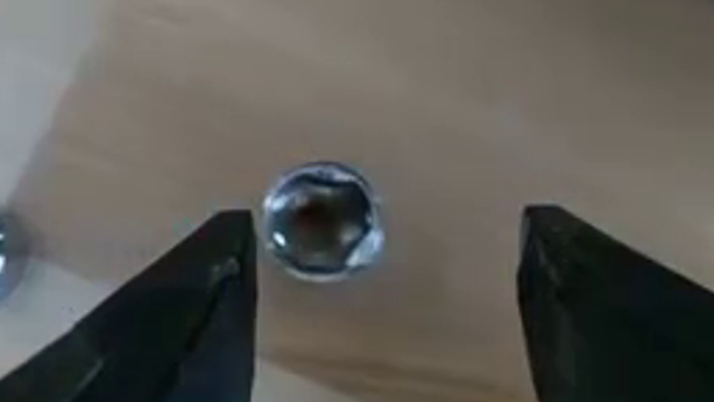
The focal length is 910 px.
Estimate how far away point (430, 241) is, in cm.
13.8
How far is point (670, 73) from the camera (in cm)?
14.7
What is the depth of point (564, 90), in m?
0.145
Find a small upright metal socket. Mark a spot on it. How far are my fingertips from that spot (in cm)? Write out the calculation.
Where the fingertips would meet: pixel (402, 242), depth ≈ 10.9 cm
Small upright metal socket: pixel (319, 219), depth ≈ 13.5 cm
Forward = object depth − fingertip depth = 13.5 − 10.9 = 2.6 cm
Right of the fingertips ≈ -1.0 cm
Down from the fingertips ≈ 0.1 cm
Total distance = √(forward² + right² + down²) = √(2.6² + (-1.0)² + 0.1²) = 2.8 cm
